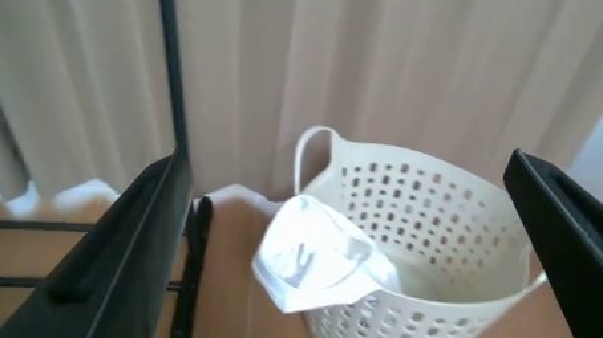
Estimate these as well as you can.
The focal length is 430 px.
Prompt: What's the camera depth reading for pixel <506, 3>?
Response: In camera coordinates, pixel <506, 3> has a depth of 88.7 cm.

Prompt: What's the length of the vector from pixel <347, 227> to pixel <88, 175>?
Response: Measured in 3D, the distance from pixel <347, 227> to pixel <88, 175> is 80.4 cm.

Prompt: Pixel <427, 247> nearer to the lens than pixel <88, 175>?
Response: Yes

